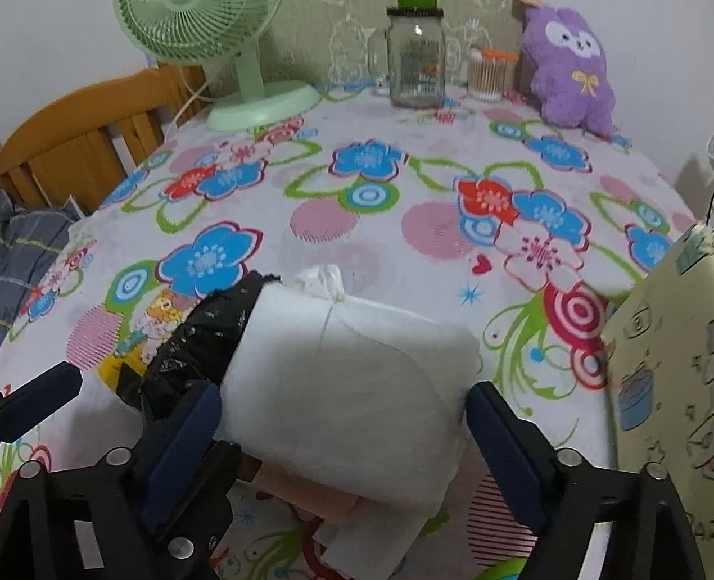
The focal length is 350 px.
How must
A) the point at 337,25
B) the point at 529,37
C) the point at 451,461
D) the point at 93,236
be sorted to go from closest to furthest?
the point at 451,461
the point at 93,236
the point at 529,37
the point at 337,25

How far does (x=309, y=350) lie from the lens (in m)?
0.115

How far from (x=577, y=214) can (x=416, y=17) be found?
0.287 m

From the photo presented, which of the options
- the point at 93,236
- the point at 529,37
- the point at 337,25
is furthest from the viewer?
the point at 337,25

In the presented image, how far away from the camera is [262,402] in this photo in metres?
0.109

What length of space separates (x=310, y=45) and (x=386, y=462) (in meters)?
0.587

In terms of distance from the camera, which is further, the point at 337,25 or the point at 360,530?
the point at 337,25

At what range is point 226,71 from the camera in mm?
501

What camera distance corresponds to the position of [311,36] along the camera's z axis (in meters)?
0.448

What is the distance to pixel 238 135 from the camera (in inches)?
15.45

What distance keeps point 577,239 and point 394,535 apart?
0.234 meters

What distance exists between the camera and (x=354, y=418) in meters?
0.104

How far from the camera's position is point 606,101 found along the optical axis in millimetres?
328

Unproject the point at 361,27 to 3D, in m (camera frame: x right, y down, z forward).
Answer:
(0.011, -0.414, 0.431)

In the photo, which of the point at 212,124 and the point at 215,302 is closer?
the point at 215,302

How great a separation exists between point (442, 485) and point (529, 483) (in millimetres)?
38

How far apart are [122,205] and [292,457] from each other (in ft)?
1.162

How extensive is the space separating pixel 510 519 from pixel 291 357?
0.118 m

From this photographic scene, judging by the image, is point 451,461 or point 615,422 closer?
point 451,461

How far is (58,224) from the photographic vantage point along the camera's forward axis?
0.621m

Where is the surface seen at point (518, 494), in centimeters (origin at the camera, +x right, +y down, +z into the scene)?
(4.1, 5.1, 6.9)

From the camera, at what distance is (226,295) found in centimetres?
14.9

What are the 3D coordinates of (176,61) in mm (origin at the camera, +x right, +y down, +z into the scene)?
(-215, -279, 310)
